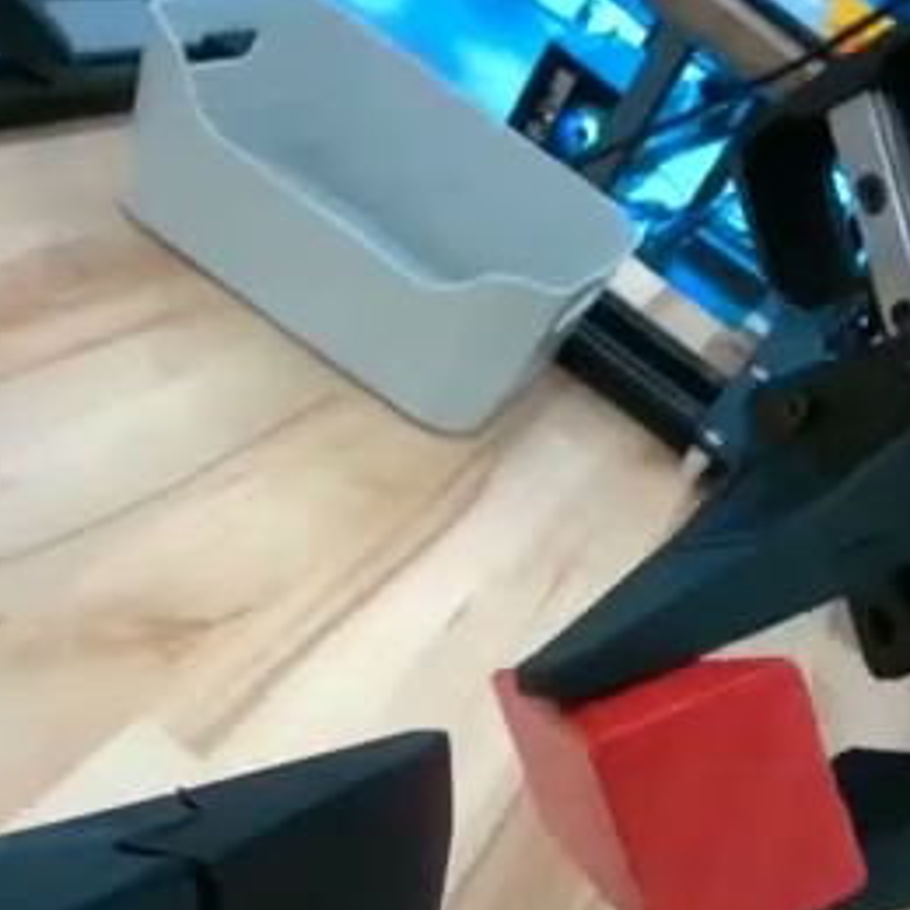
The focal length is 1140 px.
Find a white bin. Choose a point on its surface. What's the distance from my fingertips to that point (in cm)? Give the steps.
Where the fingertips would meet: pixel (704, 781), depth: about 11.0 cm
White bin: pixel (404, 274), depth: about 43.5 cm
Forward = object depth - fingertip depth = 43.5 - 11.0 = 32.5 cm
Right of the fingertips: about -8.5 cm
Down from the fingertips: about -13.7 cm
Total distance = sqrt(forward^2 + right^2 + down^2) = sqrt(32.5^2 + (-8.5)^2 + (-13.7)^2) = 36.3 cm
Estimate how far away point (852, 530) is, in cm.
15.0
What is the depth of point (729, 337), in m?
0.70
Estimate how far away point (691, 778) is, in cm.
12.6
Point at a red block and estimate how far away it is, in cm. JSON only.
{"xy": [677, 768], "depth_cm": 12.6}
